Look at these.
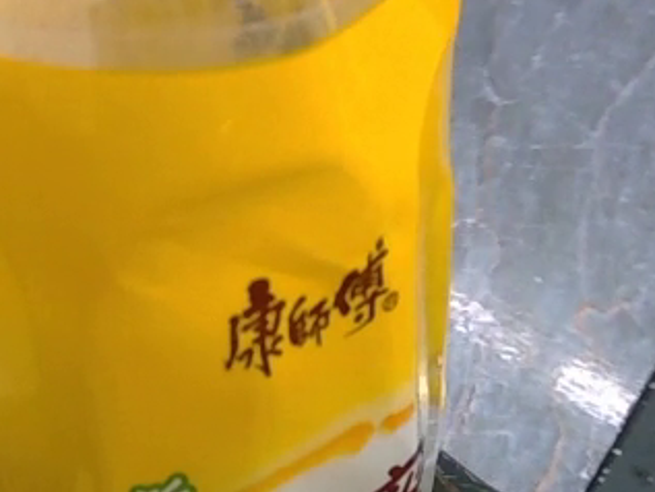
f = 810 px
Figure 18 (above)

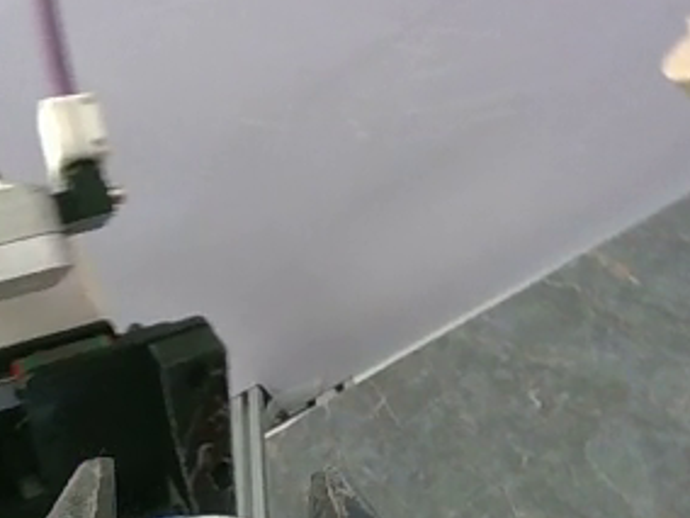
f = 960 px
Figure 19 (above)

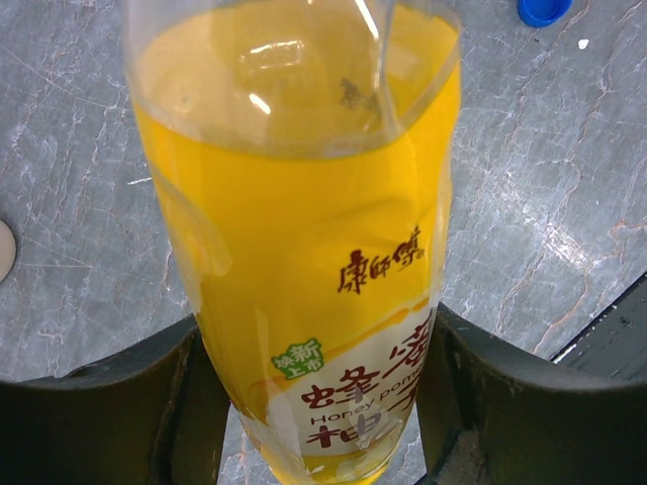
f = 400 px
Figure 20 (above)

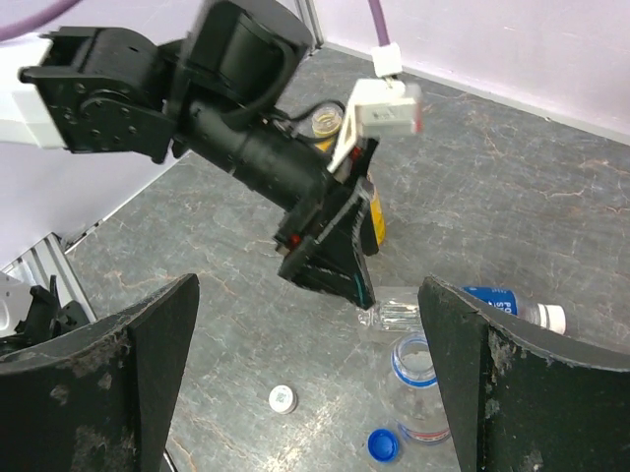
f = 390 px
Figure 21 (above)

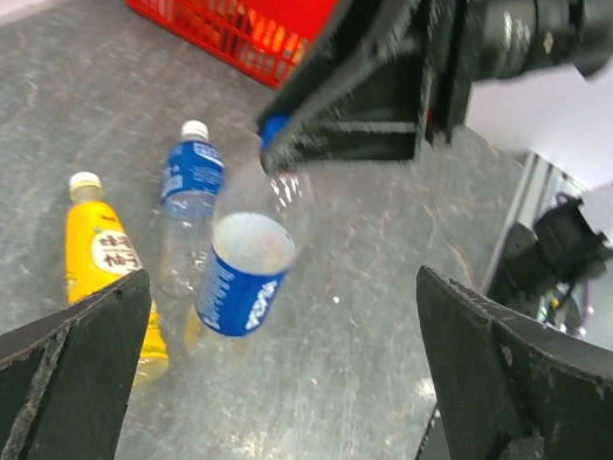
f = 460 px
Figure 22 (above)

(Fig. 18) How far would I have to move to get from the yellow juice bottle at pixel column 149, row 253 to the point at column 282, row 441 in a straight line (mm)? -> 22 mm
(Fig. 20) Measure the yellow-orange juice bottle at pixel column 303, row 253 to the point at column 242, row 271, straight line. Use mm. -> 12 mm
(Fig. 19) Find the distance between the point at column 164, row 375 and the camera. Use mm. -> 273 mm
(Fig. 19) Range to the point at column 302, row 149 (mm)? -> 800 mm
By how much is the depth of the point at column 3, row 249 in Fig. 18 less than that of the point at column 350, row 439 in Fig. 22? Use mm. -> 388 mm
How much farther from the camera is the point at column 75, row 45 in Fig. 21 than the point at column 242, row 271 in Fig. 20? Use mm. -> 180 mm
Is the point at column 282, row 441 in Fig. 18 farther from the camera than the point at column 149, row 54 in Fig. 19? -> no
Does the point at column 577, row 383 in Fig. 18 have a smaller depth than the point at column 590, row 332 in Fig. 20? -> no
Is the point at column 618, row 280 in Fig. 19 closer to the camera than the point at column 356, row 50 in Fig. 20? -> no
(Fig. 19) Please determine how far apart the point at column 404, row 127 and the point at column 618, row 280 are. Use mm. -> 208 mm
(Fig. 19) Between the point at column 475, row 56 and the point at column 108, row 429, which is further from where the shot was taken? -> the point at column 475, row 56
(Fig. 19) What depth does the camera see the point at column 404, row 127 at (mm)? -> 801 mm
